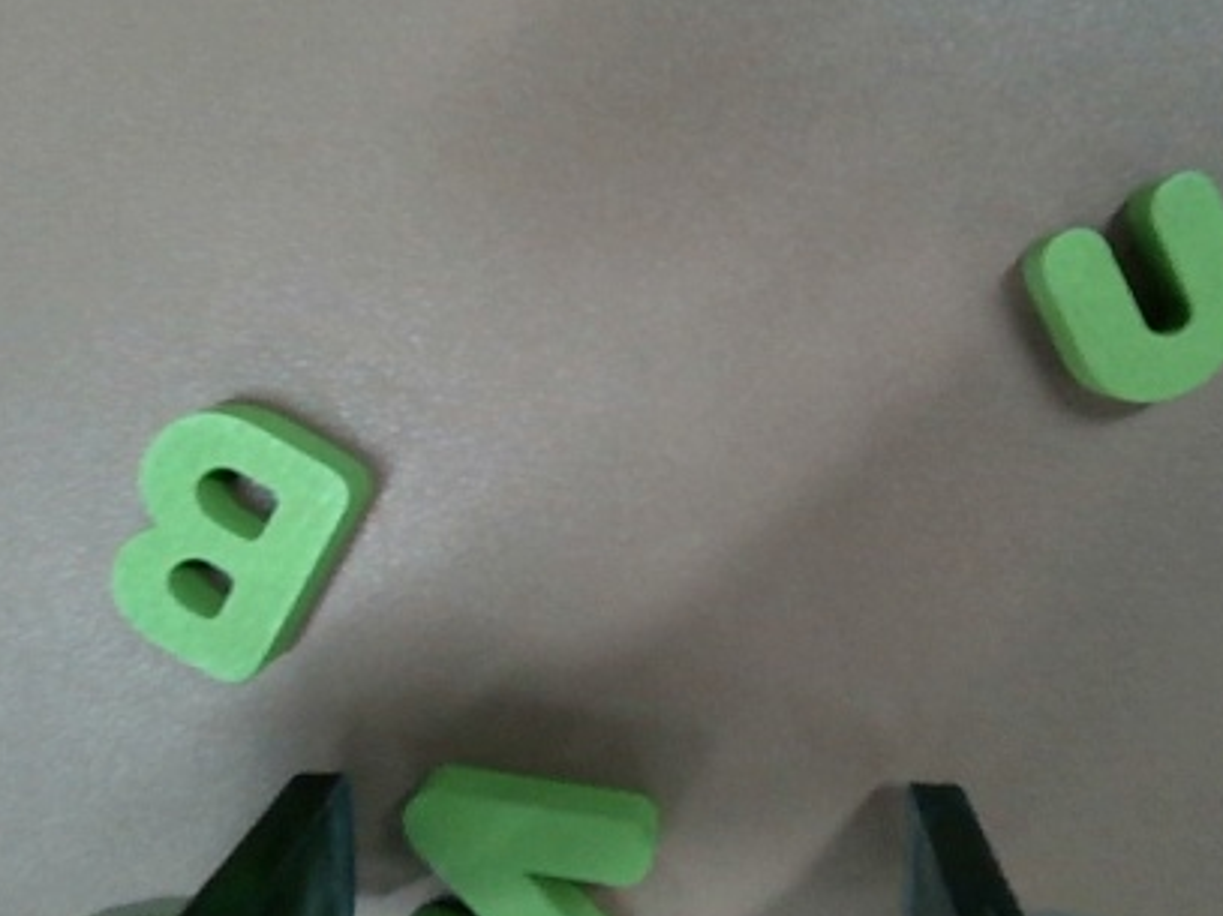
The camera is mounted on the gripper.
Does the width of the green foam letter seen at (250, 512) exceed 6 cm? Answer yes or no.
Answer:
no
